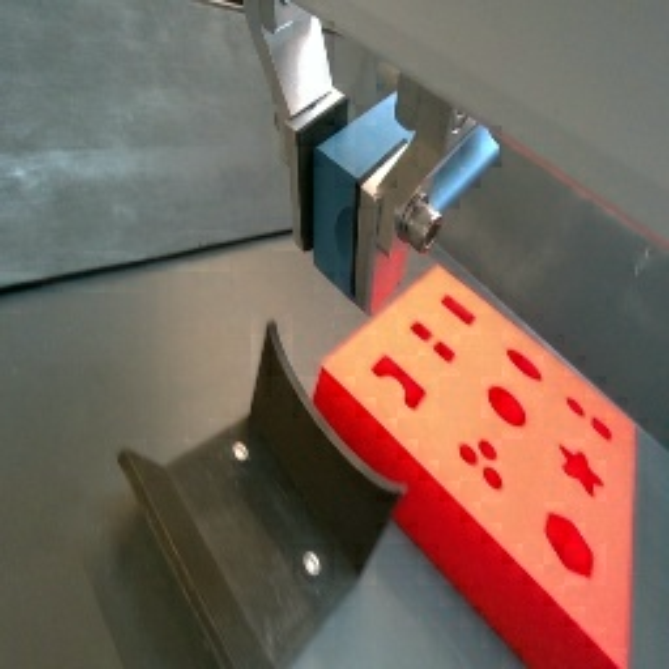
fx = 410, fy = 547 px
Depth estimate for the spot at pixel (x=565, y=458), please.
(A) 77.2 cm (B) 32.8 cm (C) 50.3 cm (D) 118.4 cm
(B)
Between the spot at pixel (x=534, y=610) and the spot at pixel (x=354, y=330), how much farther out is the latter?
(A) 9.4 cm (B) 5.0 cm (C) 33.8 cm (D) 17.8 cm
(D)
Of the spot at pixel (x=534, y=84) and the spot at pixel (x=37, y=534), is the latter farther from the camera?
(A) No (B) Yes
(B)
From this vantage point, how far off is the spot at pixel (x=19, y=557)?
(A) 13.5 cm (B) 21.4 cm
(B)
